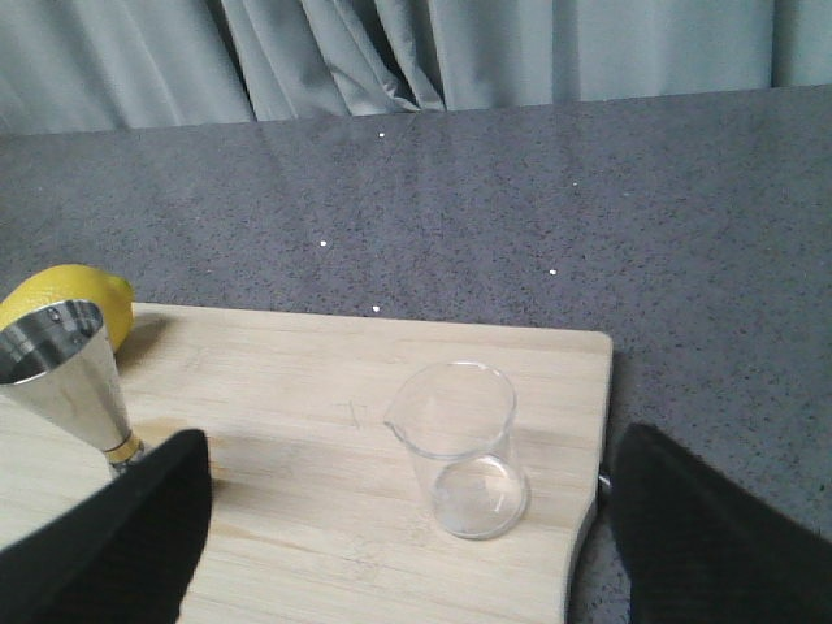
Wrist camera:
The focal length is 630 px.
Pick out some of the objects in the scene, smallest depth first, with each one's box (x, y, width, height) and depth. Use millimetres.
- silver metal jigger: [0, 300, 144, 176], 272 mm
- wooden board: [0, 304, 612, 320], 299 mm
- yellow lemon: [0, 264, 134, 87], 398 mm
- gray curtain: [0, 0, 832, 134], 744 mm

